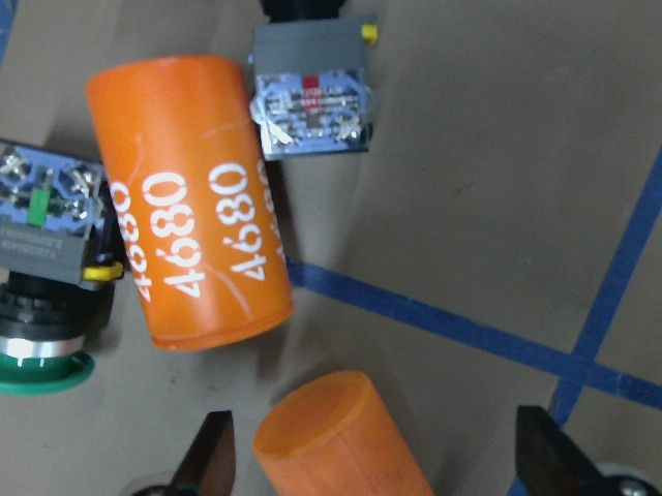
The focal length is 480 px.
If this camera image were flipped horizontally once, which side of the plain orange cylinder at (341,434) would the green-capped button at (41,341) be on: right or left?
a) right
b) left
a)

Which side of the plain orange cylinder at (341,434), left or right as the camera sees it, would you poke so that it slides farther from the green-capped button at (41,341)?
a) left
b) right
a)

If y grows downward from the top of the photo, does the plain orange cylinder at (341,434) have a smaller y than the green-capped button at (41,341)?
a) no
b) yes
a)

